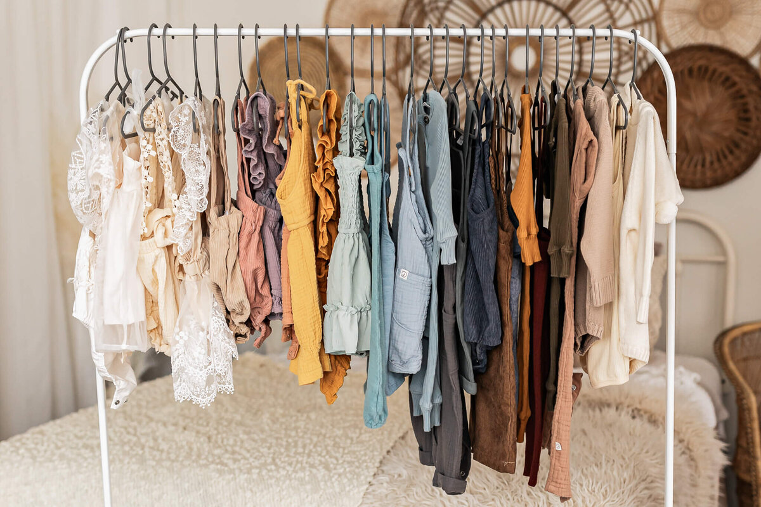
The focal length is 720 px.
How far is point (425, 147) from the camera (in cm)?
119.9
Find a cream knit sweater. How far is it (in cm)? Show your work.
Position in the image: (642, 220)
Opposite edges: (632, 371), (650, 104)
Span in pixels = sqrt((650 - 632)^2 + (371 - 104)^2) = 268 px
Actual span: about 43.4 cm
Depth = focal length * actual span / span in pixels = 720 * 43.4 / 268 = 116.6 cm
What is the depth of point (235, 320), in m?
1.237
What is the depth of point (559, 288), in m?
1.231
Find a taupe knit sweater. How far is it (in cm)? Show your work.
Position in the image: (597, 232)
Opposite edges: (583, 353), (601, 88)
Span in pixels = sqrt((601 - 583)^2 + (353 - 88)^2) = 266 px
Actual span: about 43.2 cm
Depth = focal length * actual span / span in pixels = 720 * 43.2 / 266 = 116.9 cm
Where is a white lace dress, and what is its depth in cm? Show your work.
Position in the image: (198, 300)
Opposite edges: (189, 97), (203, 405)
Span in pixels = sqrt((203 - 189)^2 + (405 - 97)^2) = 308 px
Actual span: about 52.2 cm
Depth = focal length * actual span / span in pixels = 720 * 52.2 / 308 = 122.0 cm
